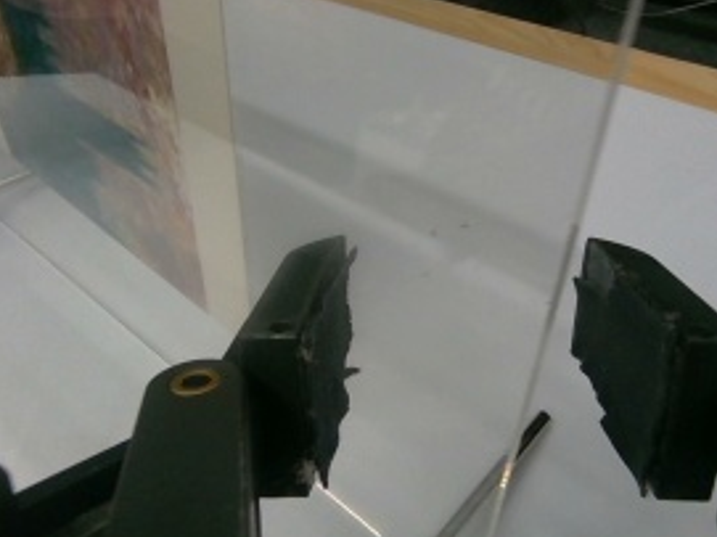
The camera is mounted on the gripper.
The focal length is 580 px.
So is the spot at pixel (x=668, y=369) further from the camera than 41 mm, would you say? yes
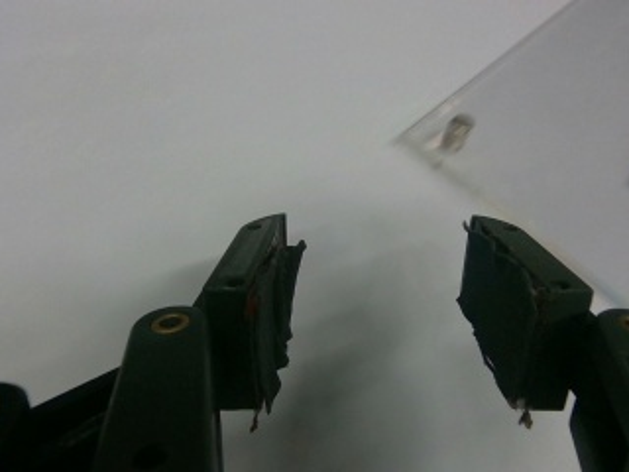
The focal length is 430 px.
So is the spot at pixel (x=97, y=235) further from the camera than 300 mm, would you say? no
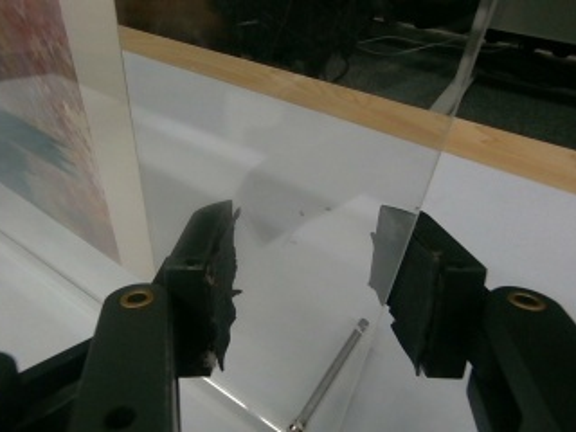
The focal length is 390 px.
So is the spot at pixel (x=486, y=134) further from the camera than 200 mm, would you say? yes
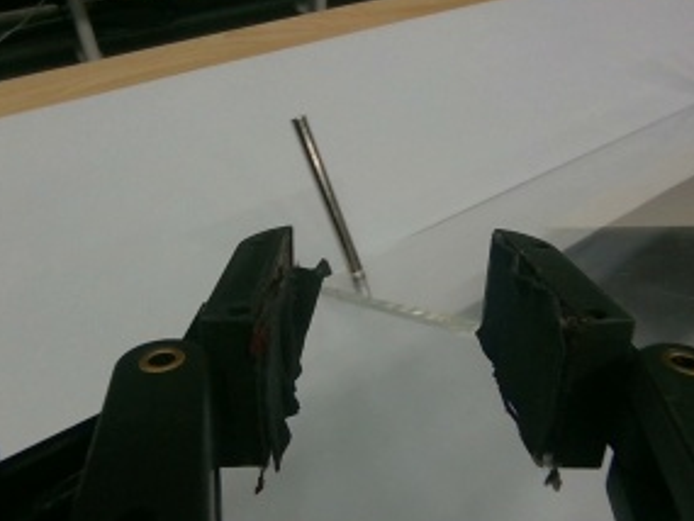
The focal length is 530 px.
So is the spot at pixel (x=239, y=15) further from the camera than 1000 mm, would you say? yes
